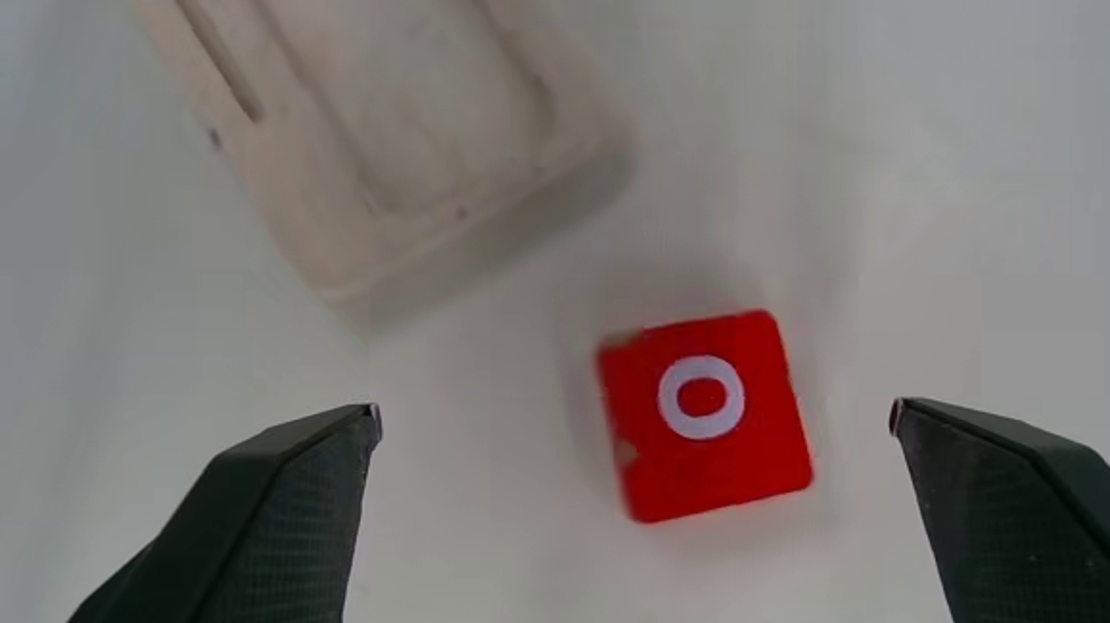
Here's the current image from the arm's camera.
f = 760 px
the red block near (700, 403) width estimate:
3.2 cm
